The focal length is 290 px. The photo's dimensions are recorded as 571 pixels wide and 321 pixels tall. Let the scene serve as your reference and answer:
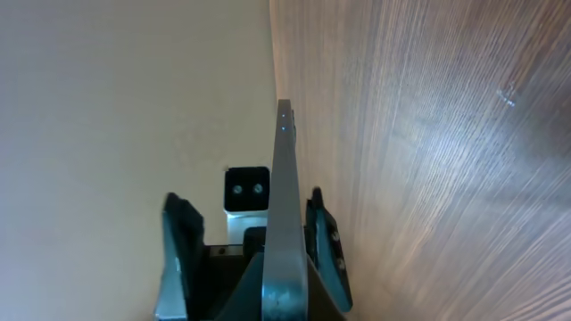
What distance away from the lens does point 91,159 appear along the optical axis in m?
0.46

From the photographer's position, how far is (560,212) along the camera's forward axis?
0.838 ft

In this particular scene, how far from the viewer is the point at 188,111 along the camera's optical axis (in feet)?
1.71

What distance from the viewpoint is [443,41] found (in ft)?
0.90

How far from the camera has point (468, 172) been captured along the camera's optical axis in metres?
0.31

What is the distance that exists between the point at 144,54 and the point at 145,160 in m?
0.19

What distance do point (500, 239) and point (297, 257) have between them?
34.5 centimetres

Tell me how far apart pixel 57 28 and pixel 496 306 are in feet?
2.13

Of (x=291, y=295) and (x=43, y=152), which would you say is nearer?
(x=291, y=295)

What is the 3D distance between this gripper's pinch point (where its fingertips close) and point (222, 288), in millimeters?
128

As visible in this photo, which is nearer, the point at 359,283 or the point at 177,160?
the point at 177,160

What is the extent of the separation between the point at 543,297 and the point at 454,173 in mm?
156

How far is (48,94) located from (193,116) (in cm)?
21.0

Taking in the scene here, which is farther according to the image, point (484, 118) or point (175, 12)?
point (175, 12)

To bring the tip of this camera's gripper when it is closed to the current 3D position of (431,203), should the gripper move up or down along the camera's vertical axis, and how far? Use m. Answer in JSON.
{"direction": "down", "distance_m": 0.023}

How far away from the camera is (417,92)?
0.32 m

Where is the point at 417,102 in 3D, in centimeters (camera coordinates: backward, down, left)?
(-33.0, -6.5, -15.4)

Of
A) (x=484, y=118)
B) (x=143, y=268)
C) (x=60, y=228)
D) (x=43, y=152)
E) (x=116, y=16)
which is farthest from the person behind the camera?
(x=143, y=268)

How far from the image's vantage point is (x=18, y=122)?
0.38 m

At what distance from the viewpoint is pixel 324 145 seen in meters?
0.55

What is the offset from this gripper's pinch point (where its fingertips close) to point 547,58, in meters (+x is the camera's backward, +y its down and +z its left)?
(-0.121, -0.111, -0.199)

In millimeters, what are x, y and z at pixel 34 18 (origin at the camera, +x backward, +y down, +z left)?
(-333, -164, 288)

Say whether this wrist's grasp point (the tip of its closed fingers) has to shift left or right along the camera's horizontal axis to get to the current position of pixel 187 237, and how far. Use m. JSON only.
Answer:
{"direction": "left", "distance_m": 0.058}

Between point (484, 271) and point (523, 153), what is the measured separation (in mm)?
178

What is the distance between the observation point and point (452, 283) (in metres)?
0.42

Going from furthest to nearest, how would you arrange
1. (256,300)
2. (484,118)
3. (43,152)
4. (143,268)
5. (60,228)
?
(143,268) → (60,228) → (43,152) → (484,118) → (256,300)

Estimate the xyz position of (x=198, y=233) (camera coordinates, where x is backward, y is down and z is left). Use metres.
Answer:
(-0.198, 0.050, 0.058)
